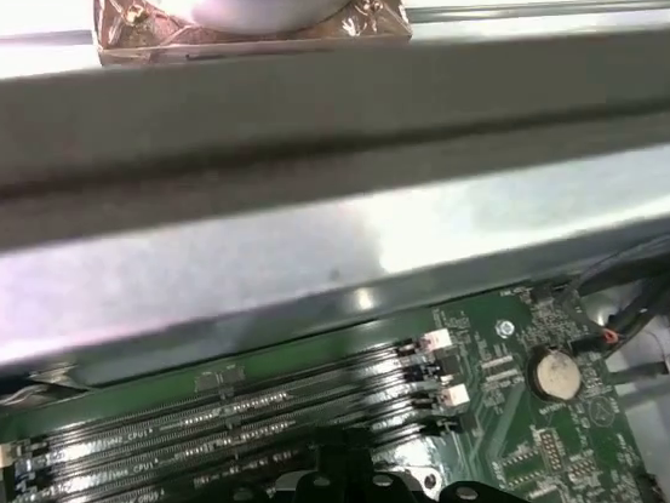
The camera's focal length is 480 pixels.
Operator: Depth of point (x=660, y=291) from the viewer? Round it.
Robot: 24 cm
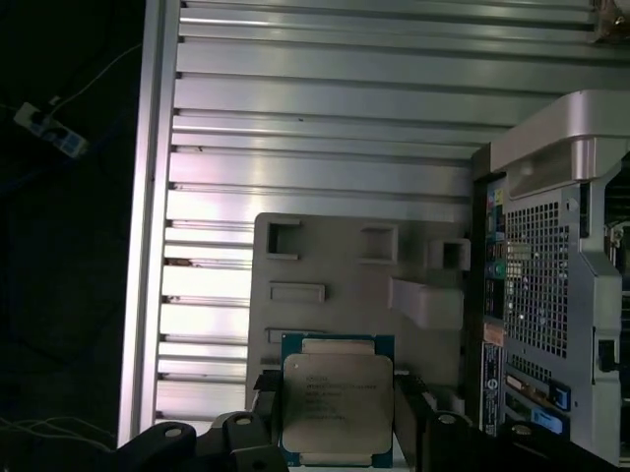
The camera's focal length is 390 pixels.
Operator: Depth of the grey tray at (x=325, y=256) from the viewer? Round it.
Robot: 40 cm
